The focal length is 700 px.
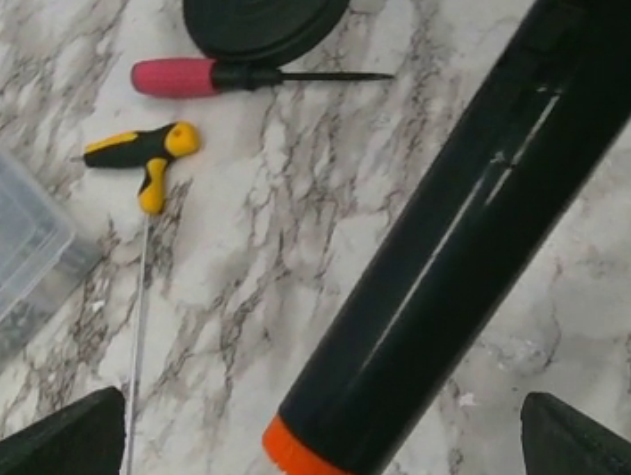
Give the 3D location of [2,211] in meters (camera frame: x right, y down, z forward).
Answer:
(-0.176, -0.013, 0.407)

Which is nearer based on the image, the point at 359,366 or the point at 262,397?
the point at 359,366

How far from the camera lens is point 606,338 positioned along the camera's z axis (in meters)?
0.302

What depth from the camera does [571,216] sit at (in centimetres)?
33.1

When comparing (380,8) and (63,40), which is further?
(63,40)

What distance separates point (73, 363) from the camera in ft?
1.322

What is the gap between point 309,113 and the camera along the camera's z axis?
41.1cm

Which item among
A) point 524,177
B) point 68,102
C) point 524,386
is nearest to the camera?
point 524,177

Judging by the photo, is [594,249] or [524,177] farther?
[594,249]

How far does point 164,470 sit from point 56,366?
100mm

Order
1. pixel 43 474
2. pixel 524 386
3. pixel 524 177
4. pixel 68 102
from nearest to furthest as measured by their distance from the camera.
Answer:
pixel 43 474, pixel 524 177, pixel 524 386, pixel 68 102

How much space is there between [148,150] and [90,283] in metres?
0.086

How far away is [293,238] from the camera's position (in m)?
0.382

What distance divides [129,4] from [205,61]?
0.357 feet

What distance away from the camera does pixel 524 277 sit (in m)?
0.327

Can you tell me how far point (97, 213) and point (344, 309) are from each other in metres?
0.303

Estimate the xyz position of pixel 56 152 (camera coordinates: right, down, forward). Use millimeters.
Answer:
(-169, -54, 474)

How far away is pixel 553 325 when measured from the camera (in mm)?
313

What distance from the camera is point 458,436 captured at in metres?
0.309

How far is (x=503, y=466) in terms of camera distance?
0.296 m

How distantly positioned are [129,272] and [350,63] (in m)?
0.176

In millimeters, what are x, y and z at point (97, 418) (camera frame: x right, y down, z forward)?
(-42, 35, 133)

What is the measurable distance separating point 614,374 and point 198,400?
0.206m
